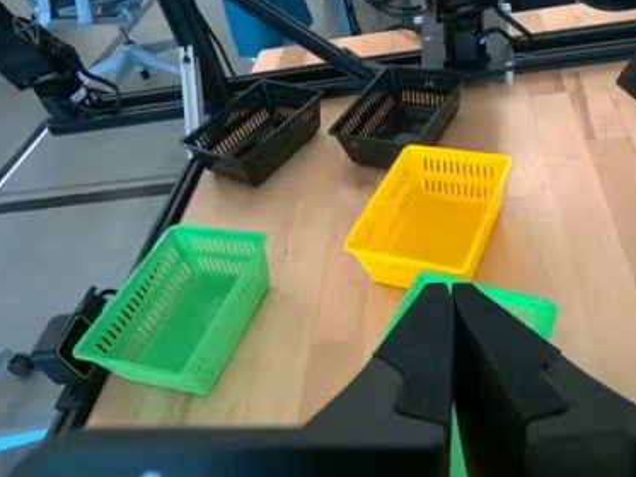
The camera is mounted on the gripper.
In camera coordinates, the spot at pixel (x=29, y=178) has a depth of 102.8 inches.
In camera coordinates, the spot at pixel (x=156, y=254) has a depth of 22.2 inches.
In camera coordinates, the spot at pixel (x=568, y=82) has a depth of 26.4 inches.
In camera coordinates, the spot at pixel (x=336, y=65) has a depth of 30.1 inches.
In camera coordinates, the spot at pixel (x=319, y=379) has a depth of 18.6 inches.
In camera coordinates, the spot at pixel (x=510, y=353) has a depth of 2.8 inches.
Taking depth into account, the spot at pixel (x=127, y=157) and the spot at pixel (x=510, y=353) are 102.6 inches apart.
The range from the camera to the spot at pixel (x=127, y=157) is 98.9 inches.
